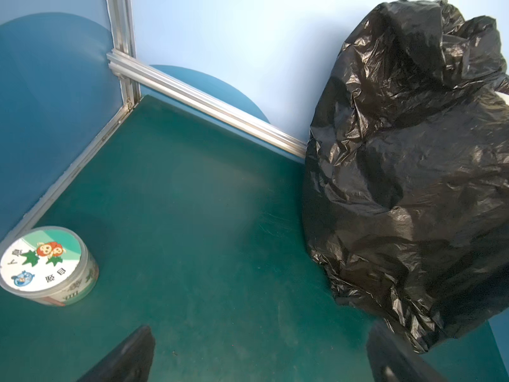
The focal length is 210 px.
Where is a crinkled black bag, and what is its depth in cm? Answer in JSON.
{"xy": [437, 198], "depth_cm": 26.0}
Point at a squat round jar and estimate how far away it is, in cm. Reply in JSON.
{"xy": [46, 264], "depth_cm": 26.1}
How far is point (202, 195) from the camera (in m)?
0.479
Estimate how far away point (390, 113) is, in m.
0.323
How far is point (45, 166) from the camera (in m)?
0.378
